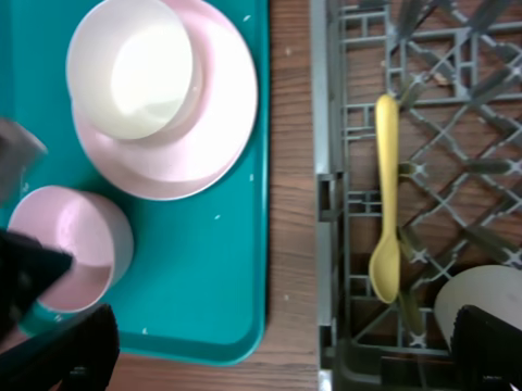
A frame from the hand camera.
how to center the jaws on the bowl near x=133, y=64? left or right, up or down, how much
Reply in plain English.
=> 0.149 meters left and 0.044 meters up to line up with the bowl near x=133, y=64.
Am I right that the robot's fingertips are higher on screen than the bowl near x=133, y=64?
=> No.
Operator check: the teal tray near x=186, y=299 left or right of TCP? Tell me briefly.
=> The answer is left.
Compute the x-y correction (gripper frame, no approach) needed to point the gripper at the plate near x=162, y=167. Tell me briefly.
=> Go 0.120 meters left and 0.048 meters down.
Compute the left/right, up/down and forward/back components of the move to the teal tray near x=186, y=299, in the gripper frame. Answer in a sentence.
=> Move the gripper 0.099 meters left, 0.171 meters down and 0.204 meters forward.
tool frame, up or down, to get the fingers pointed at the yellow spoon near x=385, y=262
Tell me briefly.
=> Move down.
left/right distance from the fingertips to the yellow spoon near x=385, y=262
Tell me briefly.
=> Roughly 0.076 meters right for the yellow spoon near x=385, y=262.
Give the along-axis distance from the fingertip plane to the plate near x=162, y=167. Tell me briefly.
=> Around 0.250 meters to go.
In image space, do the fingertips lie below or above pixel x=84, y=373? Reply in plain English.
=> The fingertips appear above pixel x=84, y=373 in the picture.
